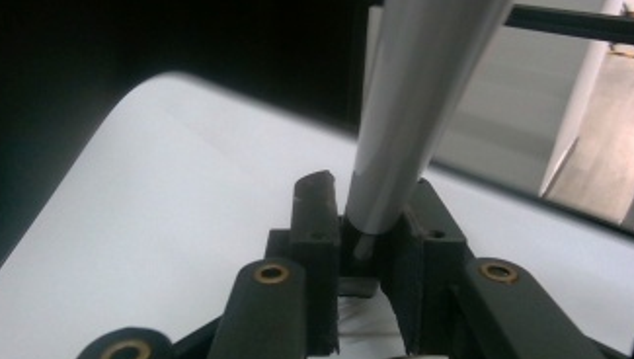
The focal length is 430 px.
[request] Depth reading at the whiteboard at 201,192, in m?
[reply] 0.16
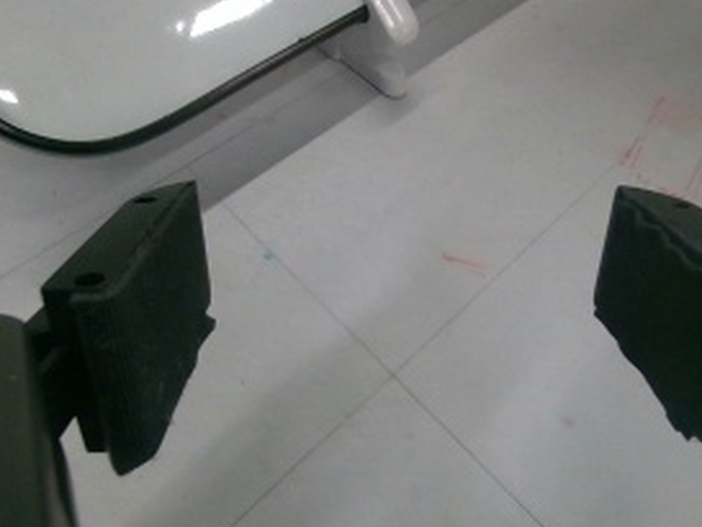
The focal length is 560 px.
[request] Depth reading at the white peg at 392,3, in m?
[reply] 0.17
